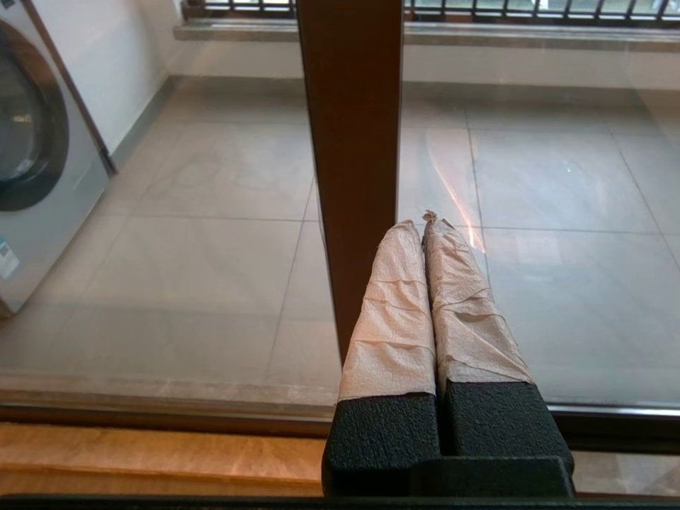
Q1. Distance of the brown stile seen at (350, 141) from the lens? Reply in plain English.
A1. Its depth is about 31.8cm.

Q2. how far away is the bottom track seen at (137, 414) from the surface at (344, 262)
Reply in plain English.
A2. ~92.1cm

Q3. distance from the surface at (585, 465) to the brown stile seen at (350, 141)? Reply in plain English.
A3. It's about 107.0cm.

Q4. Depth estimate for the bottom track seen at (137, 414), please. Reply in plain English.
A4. About 112.4cm.

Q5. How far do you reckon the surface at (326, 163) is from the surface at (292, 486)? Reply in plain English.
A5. 89.6cm or so.

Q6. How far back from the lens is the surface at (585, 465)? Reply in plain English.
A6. Looks like 101.7cm.

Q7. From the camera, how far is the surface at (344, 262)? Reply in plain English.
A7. It's about 42.9cm away.

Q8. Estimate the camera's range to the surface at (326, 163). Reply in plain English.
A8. Looks like 34.0cm.

